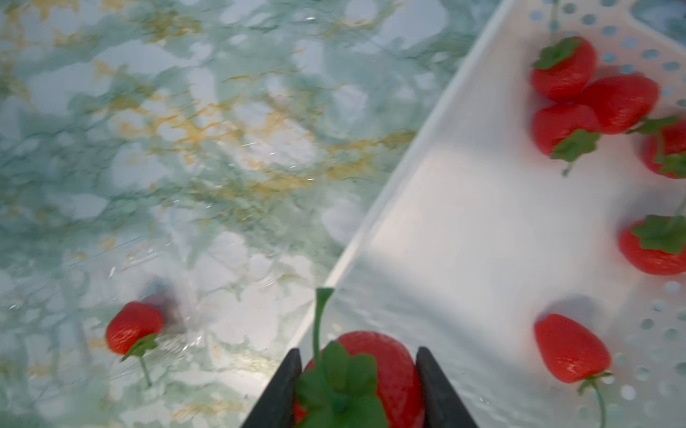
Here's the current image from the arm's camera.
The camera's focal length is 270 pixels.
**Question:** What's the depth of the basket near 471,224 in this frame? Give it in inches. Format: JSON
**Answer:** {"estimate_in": 8.7}

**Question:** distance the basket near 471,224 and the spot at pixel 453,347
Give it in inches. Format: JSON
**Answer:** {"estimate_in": 3.8}

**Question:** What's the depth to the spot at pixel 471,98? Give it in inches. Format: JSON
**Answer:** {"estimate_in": 8.7}

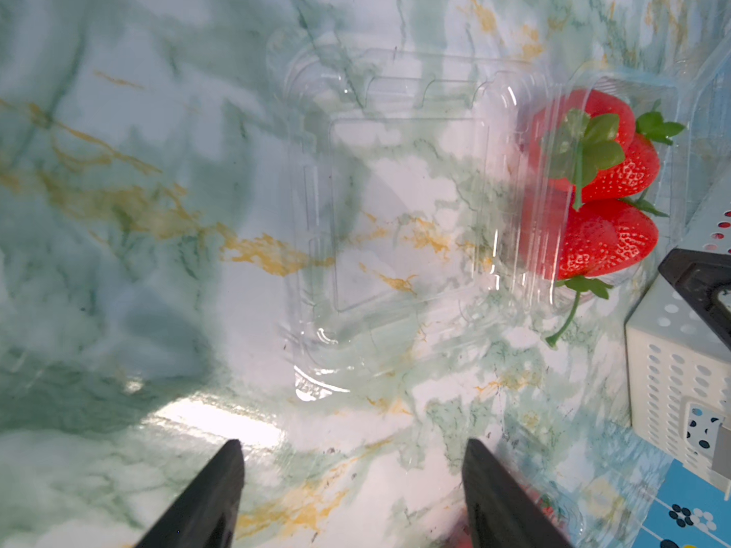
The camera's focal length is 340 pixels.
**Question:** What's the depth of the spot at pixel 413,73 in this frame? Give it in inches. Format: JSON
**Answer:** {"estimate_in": 4.9}

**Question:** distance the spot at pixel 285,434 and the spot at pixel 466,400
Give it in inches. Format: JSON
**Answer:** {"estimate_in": 4.4}

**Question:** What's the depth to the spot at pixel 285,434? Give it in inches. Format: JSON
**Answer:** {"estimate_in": 5.2}

